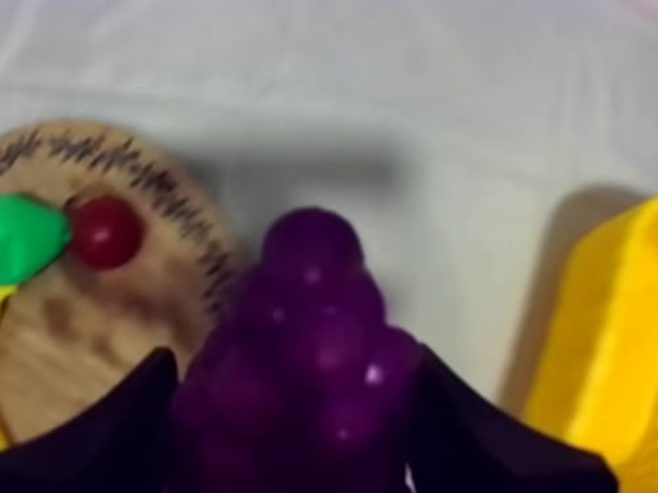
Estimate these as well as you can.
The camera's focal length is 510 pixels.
What's the camera depth reading for the board seen at (135,315) in m? Leave out the unit.
0.329
What's the camera depth reading for the basket seen at (641,342) in m? Leave out the unit.
0.352
What's the camera depth reading for pixel (564,110) in m? Leave out the unit.
0.358
What's the camera depth reading for pixel (57,38) in m? Leave out the unit.
0.339
What's the camera depth reading for pixel (84,289) in m? Leave out the unit.
0.329
What's the camera depth reading for pixel (20,181) in m? Leave out the unit.
0.325
